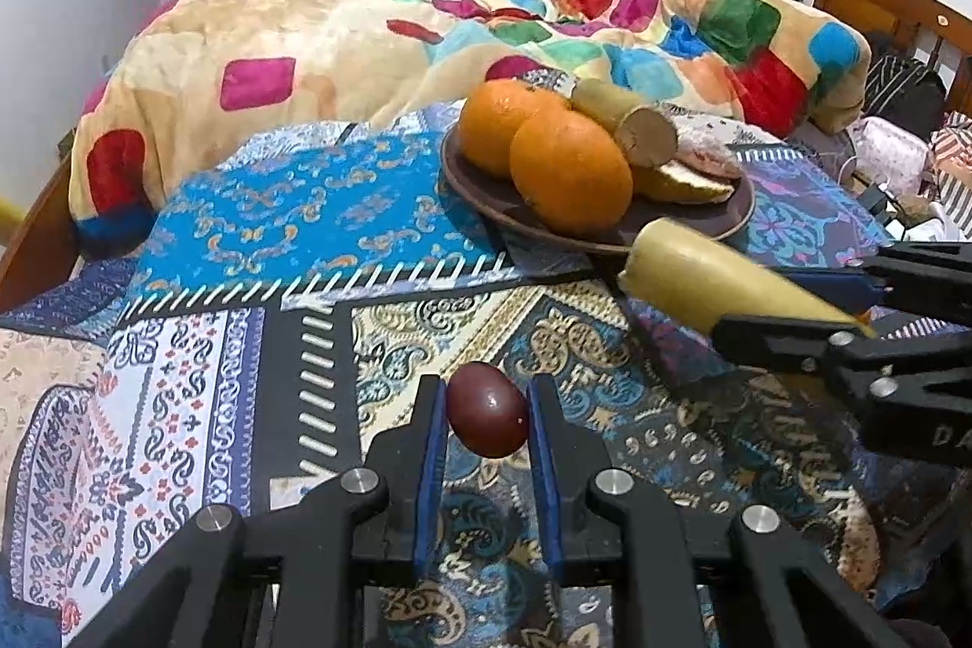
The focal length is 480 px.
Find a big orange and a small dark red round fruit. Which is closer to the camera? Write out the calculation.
Big orange: at (568, 166), depth ~ 20.3 cm
Small dark red round fruit: at (486, 404), depth ~ 11.1 cm
Comparison: 11.1 < 20.3
Closer: small dark red round fruit
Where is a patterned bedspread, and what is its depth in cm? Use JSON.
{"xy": [233, 372], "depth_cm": 17.3}
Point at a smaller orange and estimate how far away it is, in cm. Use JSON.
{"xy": [498, 107], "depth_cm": 24.9}
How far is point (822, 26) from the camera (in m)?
0.558
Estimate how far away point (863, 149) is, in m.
0.786
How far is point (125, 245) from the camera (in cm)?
46.9
